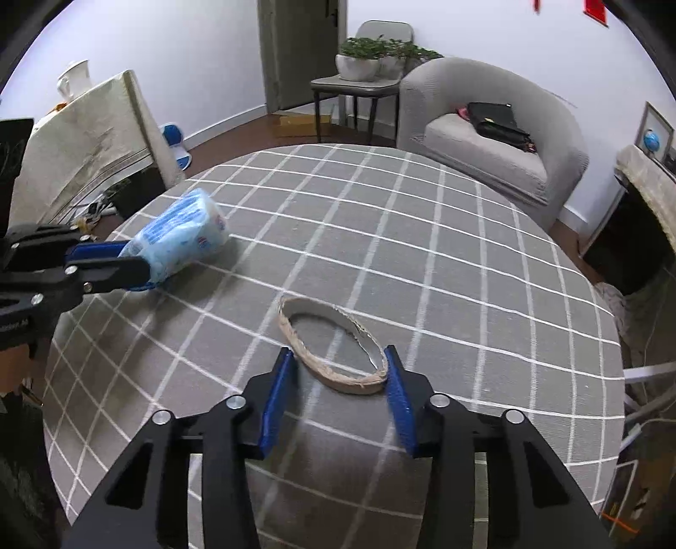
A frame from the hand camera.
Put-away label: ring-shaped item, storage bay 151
How far back from point [413, 351] is the round table at [422, 236] along the optical axis in cm? A rough figure will do. 5
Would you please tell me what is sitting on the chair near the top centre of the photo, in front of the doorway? It is a leafy green plant in a pale pot.
How far does the camera sit from point [215, 349] in cm? A rough figure will do. 13
What's the range from the camera to the grey armchair at [490, 139] in cm? A rough figure will do. 74
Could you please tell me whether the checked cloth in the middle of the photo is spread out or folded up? The checked cloth is spread out over the table.
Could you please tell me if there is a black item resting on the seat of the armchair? Yes, there is a black item resting on the armchair's seat.
how far away is point [532, 212] from the grey armchair at [490, 139]
(Unit: cm) A rough figure will do. 31
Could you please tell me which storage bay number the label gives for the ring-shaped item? Bay 151
